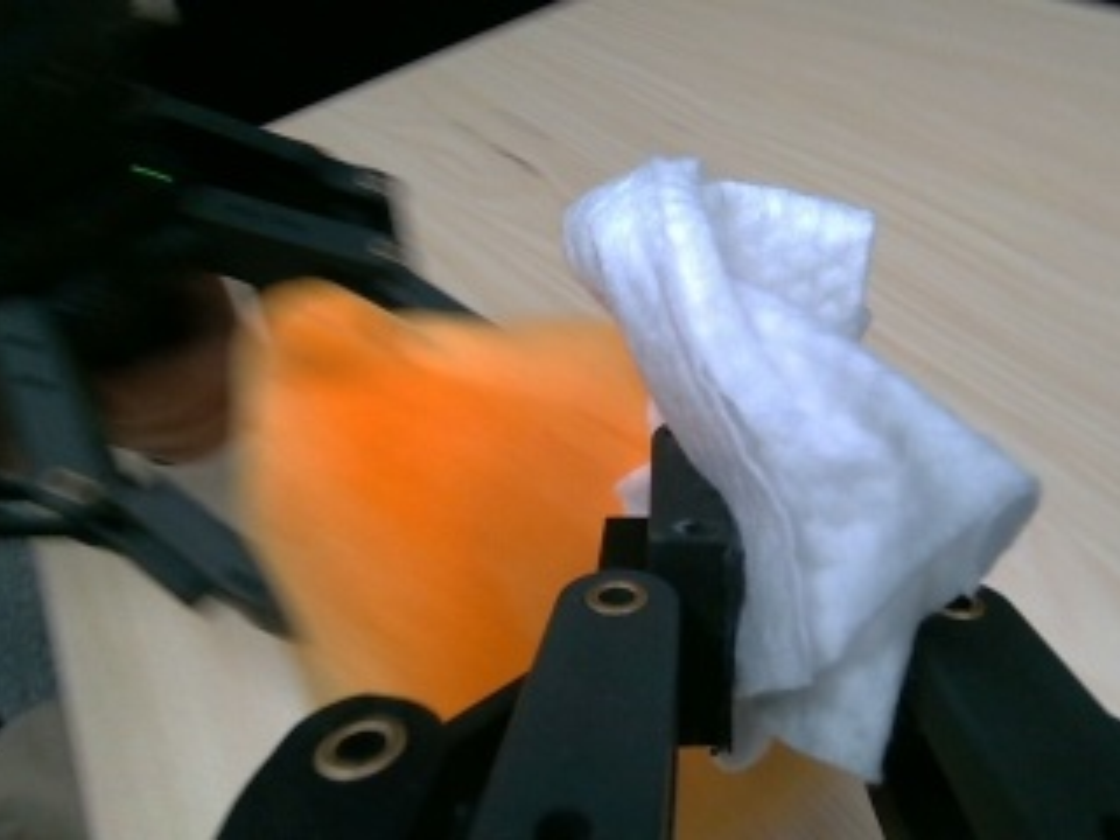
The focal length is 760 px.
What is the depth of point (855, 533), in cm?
6.7
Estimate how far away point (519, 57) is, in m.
0.509
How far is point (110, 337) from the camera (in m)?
0.175
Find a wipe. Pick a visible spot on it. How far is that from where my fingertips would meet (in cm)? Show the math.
Where the fingertips would meet: at (724, 464), depth ≈ 11.2 cm
Wipe: at (880, 498), depth ≈ 6.8 cm
Ahead = object depth − fingertip depth = 6.8 − 11.2 = -4.4 cm
Right of the fingertips ≈ 1.1 cm
Down from the fingertips ≈ 0.1 cm
Total distance = √(ahead² + right² + down²) = √((-4.4)² + 1.1² + 0.1²) = 4.5 cm
